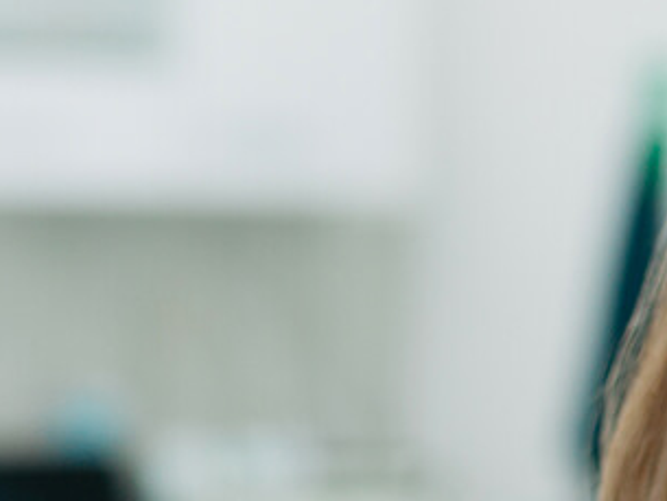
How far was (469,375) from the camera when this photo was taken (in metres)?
3.49

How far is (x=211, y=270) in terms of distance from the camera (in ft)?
12.1

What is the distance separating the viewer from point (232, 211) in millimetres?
3661

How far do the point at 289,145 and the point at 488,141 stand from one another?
0.36 meters

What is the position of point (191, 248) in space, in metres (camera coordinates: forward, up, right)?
(3.67, 0.00, -0.24)

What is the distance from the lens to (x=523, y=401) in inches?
129

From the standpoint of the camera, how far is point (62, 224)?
360 centimetres

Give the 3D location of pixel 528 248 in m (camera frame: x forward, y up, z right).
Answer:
(3.27, 0.00, 0.28)

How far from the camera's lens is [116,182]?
124 inches

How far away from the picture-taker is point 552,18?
3234 mm

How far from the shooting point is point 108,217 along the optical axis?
362 centimetres

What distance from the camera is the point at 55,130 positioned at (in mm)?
3102

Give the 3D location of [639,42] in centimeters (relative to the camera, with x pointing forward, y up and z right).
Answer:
(298, 28, 41)

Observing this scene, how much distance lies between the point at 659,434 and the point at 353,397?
3005mm
